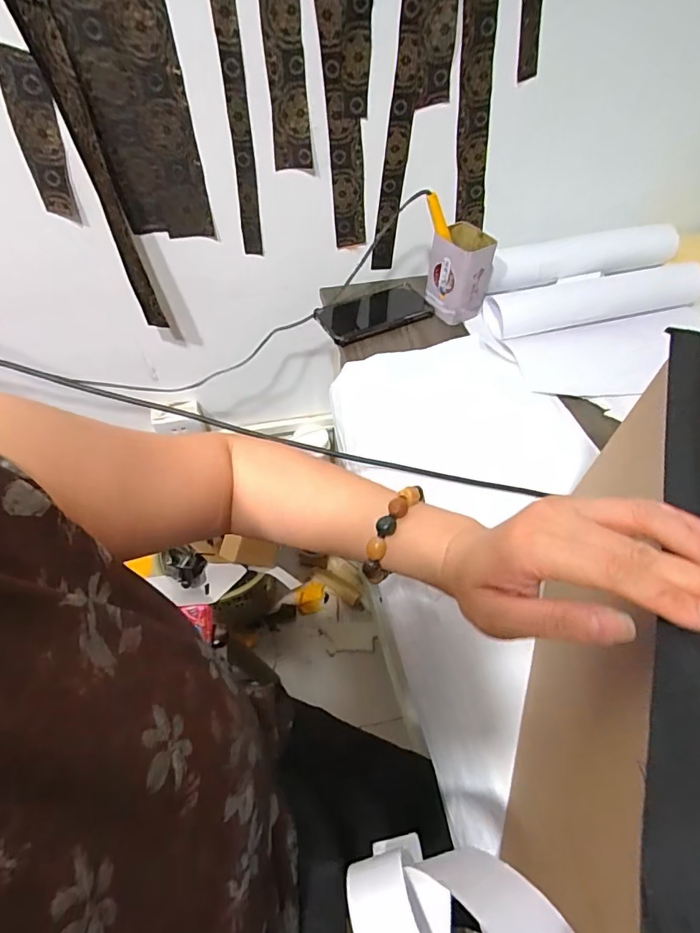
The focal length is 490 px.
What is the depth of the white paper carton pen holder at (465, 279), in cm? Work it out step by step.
Edges: (466, 222), (448, 325)
Physical size: about 15.1 cm
Size in pixels = sqrt((466 - 448)^2 + (325 - 222)^2) = 105 px
Distance = focal length * physical size / size in pixels = 490 * 15.1 / 105 = 70.5 cm
